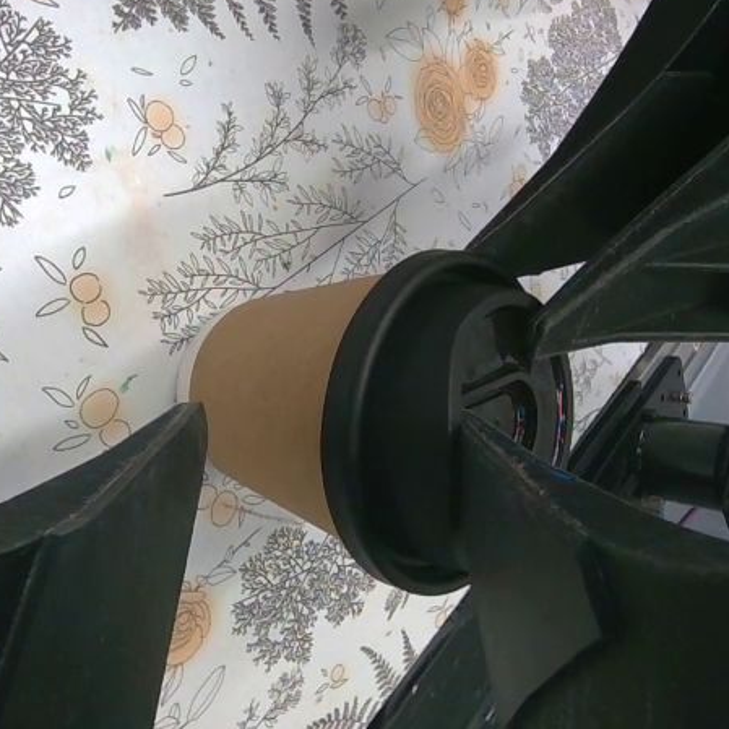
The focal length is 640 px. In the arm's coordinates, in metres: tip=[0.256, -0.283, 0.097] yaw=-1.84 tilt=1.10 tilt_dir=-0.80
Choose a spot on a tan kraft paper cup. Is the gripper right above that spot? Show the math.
Tan kraft paper cup: at (257, 364)
Going straight down, the gripper lands at: (323, 422)
Offset right in the image ≈ 0.008 m (measured parallel to the ground, though from here the point appears left of the landing spot)
Offset up in the image ≈ 0.013 m
Image right, in the arm's axes = (cos(yaw), sin(yaw)) = (cos(-1.84), sin(-1.84)) = (-0.266, -0.964)
Image up, in the arm's axes = (-sin(yaw), cos(yaw)) = (0.964, -0.266)
Move = offset right × image right + offset up × image up = 0.008 × (-0.266, -0.964) + 0.013 × (0.964, -0.266) = (0.010, -0.011) m
Target = tip + move = (0.256, -0.283) + (0.010, -0.011) = (0.266, -0.294) m
Length of the move = √(0.010² + (-0.011)²) = 0.015 m
Lined up (within 0.02 m)? 0.015 < 0.02, so yes
